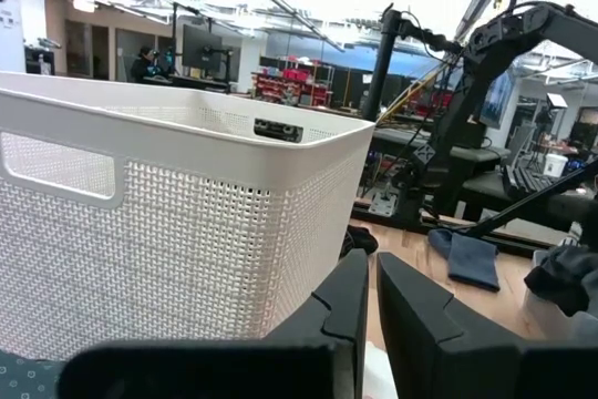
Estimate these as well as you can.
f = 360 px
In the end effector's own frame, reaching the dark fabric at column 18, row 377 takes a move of 23 cm to the left, 14 cm down and 9 cm forward.
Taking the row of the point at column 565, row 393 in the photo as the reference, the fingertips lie above it.
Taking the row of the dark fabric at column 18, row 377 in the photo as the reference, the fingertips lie above it.
